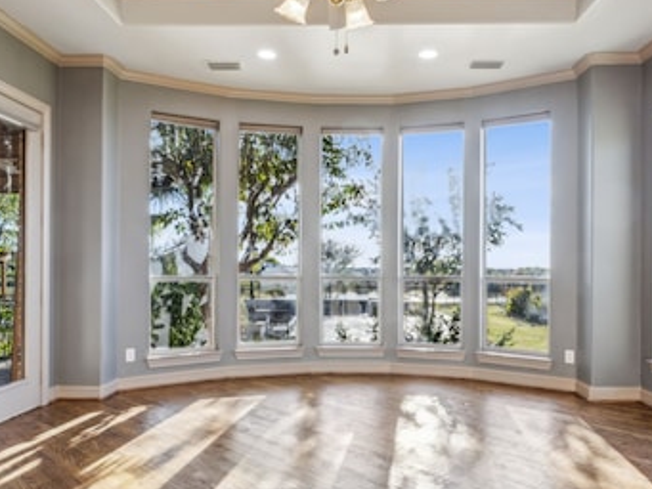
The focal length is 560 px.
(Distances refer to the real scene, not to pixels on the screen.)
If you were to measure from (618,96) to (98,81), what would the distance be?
4.37 m

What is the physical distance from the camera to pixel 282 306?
5.73m

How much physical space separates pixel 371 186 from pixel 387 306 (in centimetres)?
127

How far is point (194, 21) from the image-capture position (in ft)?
13.5

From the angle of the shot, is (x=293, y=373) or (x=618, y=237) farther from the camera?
(x=293, y=373)

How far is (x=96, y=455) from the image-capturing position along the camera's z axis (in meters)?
3.31

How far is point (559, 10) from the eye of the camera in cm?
398

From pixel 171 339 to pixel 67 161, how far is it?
182 centimetres

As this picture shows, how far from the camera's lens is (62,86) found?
4832 mm

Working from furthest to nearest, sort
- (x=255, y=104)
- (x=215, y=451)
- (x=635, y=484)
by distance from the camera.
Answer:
(x=255, y=104) > (x=215, y=451) > (x=635, y=484)

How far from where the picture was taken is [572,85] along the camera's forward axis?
500 cm

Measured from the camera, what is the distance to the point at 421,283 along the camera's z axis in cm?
570

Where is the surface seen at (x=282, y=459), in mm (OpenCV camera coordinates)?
(-249, 1245, 3198)

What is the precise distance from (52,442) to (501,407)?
3.22 m

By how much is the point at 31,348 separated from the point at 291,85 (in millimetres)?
3228

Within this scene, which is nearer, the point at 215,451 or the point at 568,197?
the point at 215,451

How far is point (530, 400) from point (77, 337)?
150 inches

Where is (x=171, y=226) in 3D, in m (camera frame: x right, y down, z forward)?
(-1.46, -0.17, 5.38)

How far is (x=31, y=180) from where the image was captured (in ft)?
14.7

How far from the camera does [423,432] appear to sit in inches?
145

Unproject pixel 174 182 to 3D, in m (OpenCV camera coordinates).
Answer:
(-1.44, -0.59, 5.42)

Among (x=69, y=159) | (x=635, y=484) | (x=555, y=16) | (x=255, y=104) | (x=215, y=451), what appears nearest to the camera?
(x=635, y=484)

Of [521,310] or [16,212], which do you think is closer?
[16,212]
